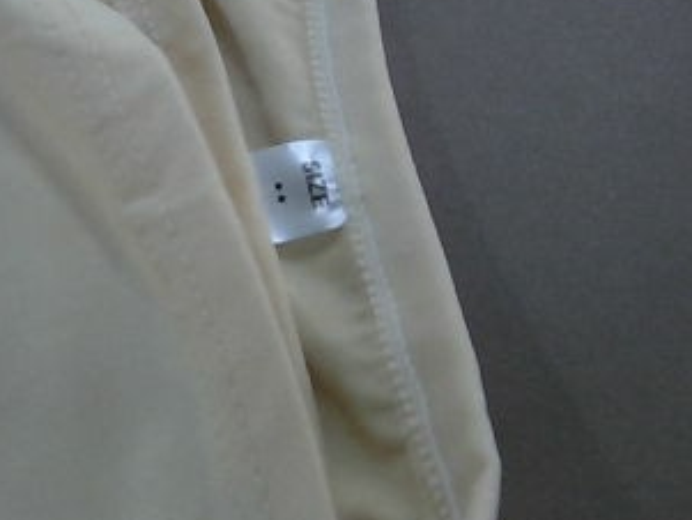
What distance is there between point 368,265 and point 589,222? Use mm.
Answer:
Around 43 millimeters.
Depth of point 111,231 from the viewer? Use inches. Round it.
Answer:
Around 8 inches.
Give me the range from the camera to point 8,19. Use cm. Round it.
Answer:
Around 23 centimeters.
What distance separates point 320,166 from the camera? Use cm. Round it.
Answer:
Around 21 centimeters.
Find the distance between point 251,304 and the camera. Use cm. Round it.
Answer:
Around 20 centimeters.
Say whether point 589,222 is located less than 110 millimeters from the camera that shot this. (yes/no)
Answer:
No.
